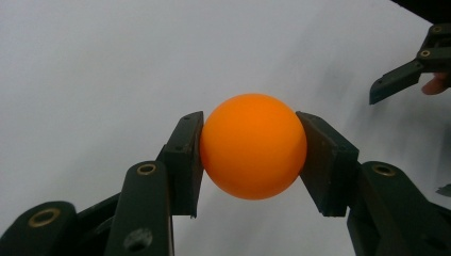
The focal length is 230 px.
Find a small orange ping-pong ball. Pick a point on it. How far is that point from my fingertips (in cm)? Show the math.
Where the fingertips would meet: pixel (246, 132), depth ≈ 11.2 cm
Small orange ping-pong ball: pixel (252, 136), depth ≈ 8.1 cm
Ahead = object depth - fingertip depth = 8.1 - 11.2 = -3.1 cm
Right of the fingertips ≈ 0.0 cm
Down from the fingertips ≈ 0.1 cm
Distance = √(ahead² + right² + down²) = √((-3.1)² + 0.0² + 0.1²) = 3.1 cm
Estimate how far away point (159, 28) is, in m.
0.220
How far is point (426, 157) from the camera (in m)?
0.223
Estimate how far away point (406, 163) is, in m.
0.216
